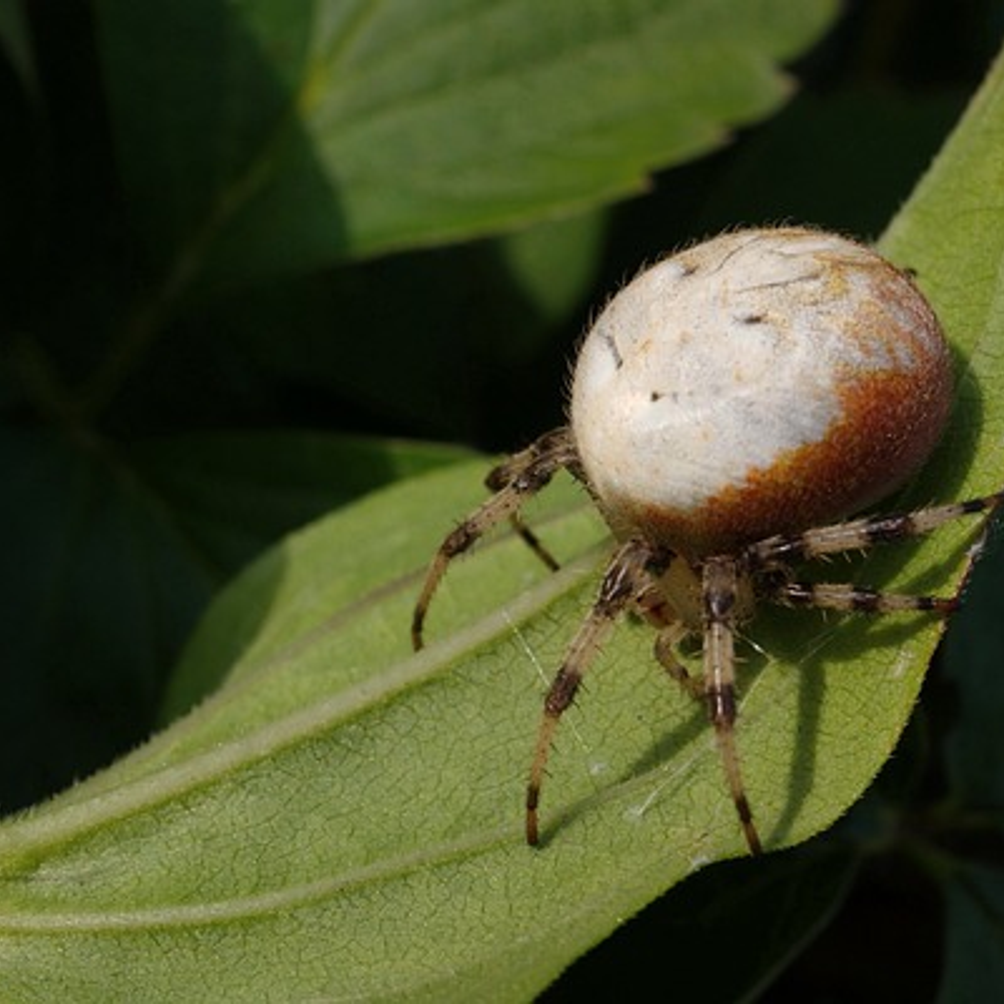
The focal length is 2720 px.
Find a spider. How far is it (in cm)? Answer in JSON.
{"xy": [734, 455], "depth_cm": 9.1}
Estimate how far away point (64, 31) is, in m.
0.12
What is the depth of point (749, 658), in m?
0.09
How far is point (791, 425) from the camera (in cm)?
9.0
